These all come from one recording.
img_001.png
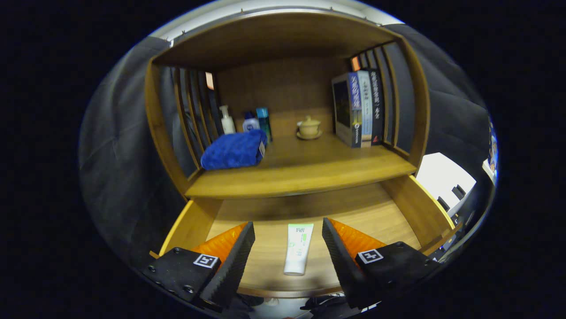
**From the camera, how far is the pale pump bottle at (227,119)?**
around 48.4 centimeters

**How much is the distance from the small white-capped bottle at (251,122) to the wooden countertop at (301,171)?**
around 30.2 centimeters

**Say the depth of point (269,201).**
around 40.4 centimeters

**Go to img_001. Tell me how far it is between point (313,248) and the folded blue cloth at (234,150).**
around 32.0 centimeters

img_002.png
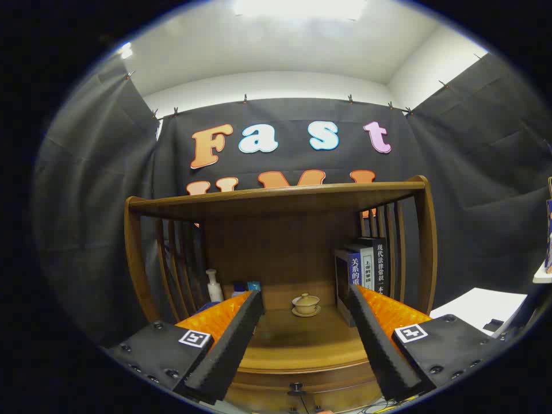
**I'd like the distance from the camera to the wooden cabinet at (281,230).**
around 62.8 centimeters

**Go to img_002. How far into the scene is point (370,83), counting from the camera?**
around 154.2 centimeters

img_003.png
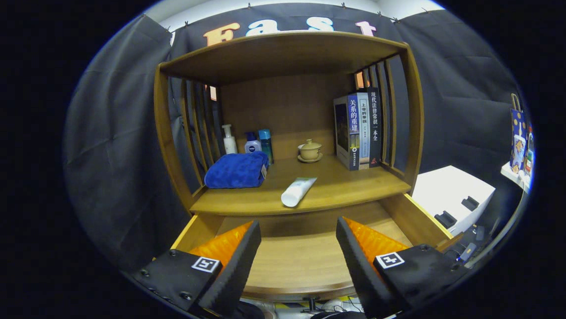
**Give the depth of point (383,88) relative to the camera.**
around 36.1 centimeters

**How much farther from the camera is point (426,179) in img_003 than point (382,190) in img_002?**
24.4 centimeters

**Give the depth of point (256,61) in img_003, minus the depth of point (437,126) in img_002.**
-63.7 centimeters

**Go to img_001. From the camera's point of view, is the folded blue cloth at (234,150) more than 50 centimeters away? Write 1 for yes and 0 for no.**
0

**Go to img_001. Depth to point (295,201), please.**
around 39.4 centimeters

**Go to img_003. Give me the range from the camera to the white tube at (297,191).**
around 31.5 centimeters

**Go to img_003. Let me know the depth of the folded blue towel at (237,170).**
around 44.0 centimeters

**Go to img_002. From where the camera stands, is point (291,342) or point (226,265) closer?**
point (291,342)

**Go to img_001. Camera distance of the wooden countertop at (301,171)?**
around 31.2 centimeters

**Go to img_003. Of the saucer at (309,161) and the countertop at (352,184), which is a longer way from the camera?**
the saucer

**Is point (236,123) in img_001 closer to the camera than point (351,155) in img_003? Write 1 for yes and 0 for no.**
0

